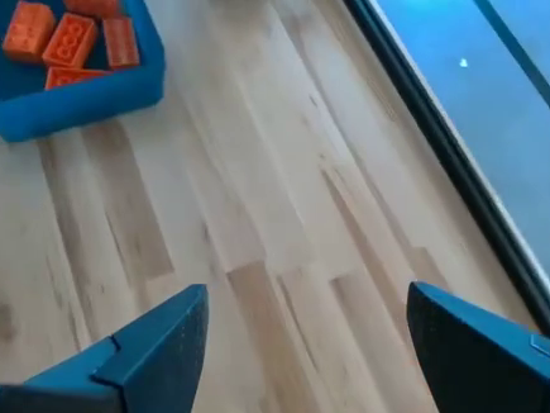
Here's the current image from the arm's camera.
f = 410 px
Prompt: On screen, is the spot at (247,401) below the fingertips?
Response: Yes.

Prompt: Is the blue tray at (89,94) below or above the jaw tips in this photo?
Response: Above.

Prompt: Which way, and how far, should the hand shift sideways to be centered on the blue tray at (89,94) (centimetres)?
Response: 18.7 centimetres to the left.

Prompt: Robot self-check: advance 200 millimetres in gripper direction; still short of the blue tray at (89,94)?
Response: yes

